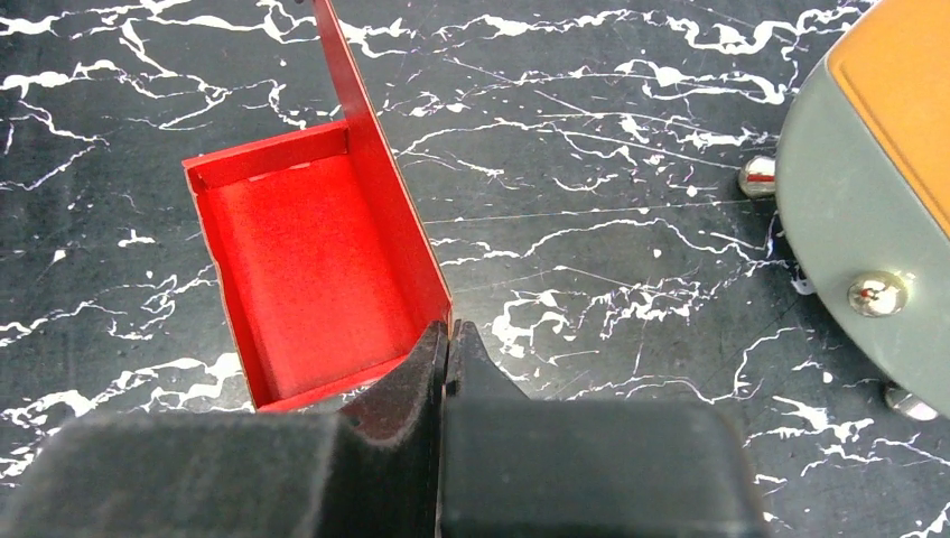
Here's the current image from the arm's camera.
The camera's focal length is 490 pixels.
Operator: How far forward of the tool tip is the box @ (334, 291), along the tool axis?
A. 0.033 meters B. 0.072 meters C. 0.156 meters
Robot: B.
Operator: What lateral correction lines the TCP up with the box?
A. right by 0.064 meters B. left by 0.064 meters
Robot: B.
